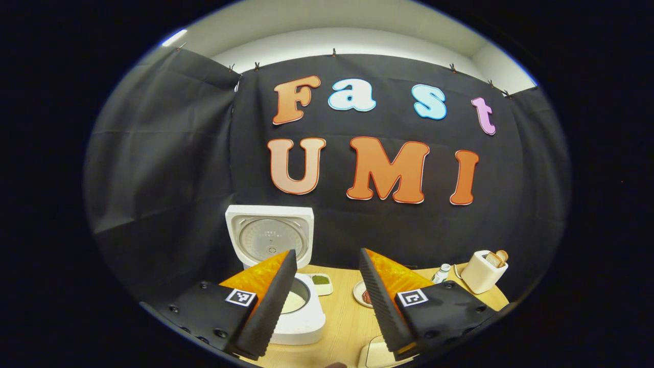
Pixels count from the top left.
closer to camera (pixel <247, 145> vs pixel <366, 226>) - Pixel <366, 226>
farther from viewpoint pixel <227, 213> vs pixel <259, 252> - Pixel <259, 252>
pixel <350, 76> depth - 66 cm
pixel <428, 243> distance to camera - 65 cm
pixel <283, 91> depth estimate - 78 cm
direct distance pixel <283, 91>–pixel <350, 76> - 40 cm
